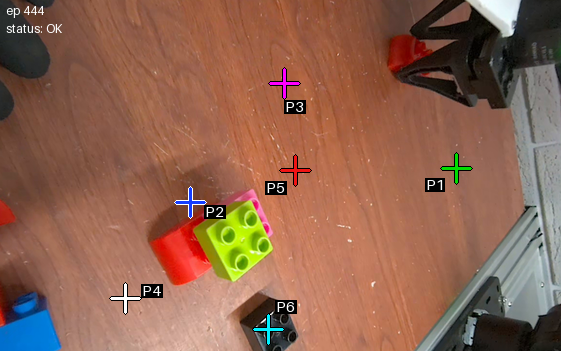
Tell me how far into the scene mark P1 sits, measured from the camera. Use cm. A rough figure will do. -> 45
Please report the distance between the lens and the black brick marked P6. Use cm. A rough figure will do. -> 23
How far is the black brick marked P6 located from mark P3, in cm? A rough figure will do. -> 18
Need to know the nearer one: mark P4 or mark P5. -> mark P4
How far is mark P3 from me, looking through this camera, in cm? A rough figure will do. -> 28
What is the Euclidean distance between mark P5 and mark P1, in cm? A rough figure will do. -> 28
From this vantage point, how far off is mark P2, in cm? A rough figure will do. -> 22
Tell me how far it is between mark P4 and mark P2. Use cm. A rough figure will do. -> 7
